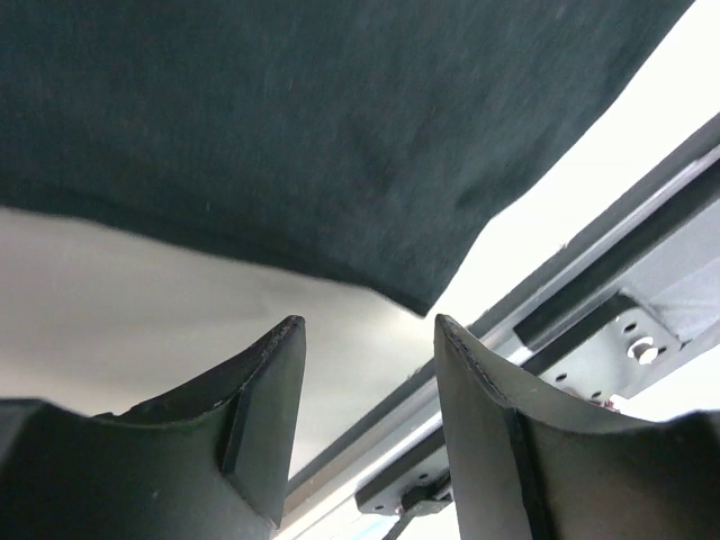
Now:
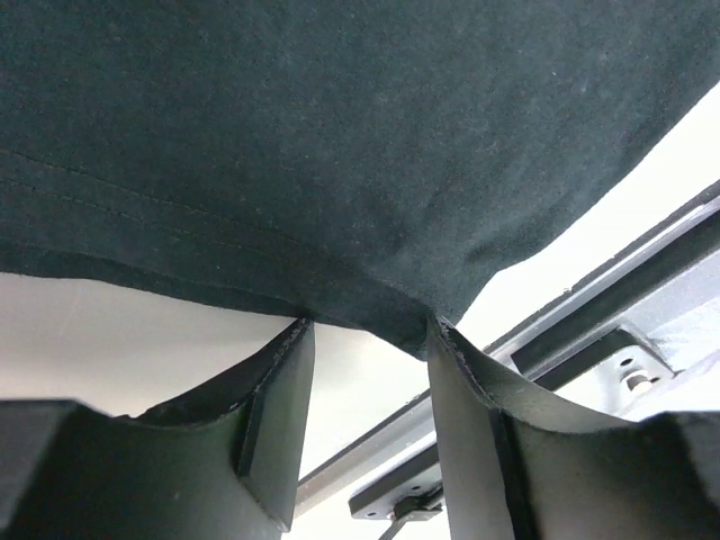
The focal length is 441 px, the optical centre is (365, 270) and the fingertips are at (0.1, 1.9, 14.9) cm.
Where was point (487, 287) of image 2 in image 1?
[481, 237]
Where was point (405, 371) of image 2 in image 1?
[405, 334]
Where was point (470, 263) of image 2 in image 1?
[461, 208]
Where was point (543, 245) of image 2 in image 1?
[534, 186]
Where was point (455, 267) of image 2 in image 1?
[446, 212]
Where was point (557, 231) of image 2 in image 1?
[546, 169]
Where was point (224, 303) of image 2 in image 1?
[217, 250]
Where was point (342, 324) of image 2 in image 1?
[338, 276]
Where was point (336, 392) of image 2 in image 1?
[336, 363]
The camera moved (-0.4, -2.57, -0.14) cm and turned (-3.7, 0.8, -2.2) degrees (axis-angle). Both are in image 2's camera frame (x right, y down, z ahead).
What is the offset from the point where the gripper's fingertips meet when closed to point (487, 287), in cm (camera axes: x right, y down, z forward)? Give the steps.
In image 1: (481, 237)
Lens distortion: small
Corrected for the turn = (481, 237) rotated by (3.7, -0.8, 2.2) degrees = (477, 213)
Shift in y = 213 − 287 = -74 px
Pixels from centre = 213 − 270 = -57 px
Depth = (focal length × move down − pixels from centre × move ahead) ÷ shift = (441 × (-2.57) − (-57) × (-0.14)) ÷ (-74) = (-1133.37 − 7.98) ÷ (-74) = -1141.35 ÷ (-74) = 15.4 cm
Right of the camera = (x − centre x) × depth ÷ focal length = (487 − 365) × 15.4 ÷ 441 = 4.3 cm
Down from the camera = (y − centre y) × depth ÷ focal length = (287 − 270) × 15.4 ÷ 441 = 0.6 cm
From the fingertips = (right, down, depth) − fingertips = (4.3, 0.6, 15.4) − (0.1, 1.9, 14.9) = (4.2, -1.3, 0.5) cm
Between the fingers? maybe
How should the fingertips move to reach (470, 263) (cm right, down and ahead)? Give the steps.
In image 1: (461, 208)
Lens distortion: small
Corrected for the turn = (461, 208) rotated by (3.7, -0.8, 2.2) degrees = (458, 183)
Shift in y = 183 − 263 = -80 px
Pixels from centre = 183 − 270 = -87 px
Depth = (focal length × move down − pixels from centre × move ahead) ÷ shift = (441 × (-2.57) − (-87) × (-0.14)) ÷ (-80) = (-1133.37 − 12.18) ÷ (-80) = -1145.55 ÷ (-80) = 14.3 cm
Right of the camera = (x − centre x) × depth ÷ focal length = (470 − 365) × 14.3 ÷ 441 = 3.4 cm
Down from the camera = (y − centre y) × depth ÷ focal length = (263 − 270) × 14.3 ÷ 441 = -0.2 cm
From the fingertips = (right, down, depth) − fingertips = (3.4, -0.2, 14.3) − (0.1, 1.9, 14.9) = (3.3, -2.1, -0.6) cm
Between the fingers? no
